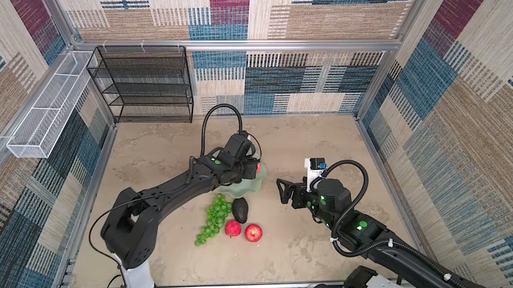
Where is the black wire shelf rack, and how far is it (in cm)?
(140, 84), 113.0 cm
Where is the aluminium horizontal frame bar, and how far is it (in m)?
(282, 43), 1.008 m
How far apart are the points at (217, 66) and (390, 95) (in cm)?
71.0
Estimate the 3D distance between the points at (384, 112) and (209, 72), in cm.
76.1
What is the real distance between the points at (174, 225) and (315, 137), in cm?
71.6
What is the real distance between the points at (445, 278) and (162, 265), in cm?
71.2
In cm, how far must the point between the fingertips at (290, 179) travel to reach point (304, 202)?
11.1
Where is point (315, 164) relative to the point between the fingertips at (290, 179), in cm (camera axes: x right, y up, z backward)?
3.6, 5.8, 12.1
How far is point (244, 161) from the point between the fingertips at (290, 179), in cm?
15.1
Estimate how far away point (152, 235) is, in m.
0.48
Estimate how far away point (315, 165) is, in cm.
67.5
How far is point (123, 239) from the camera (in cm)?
47.4
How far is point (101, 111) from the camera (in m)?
1.18
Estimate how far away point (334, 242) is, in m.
0.58
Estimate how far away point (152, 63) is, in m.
1.04
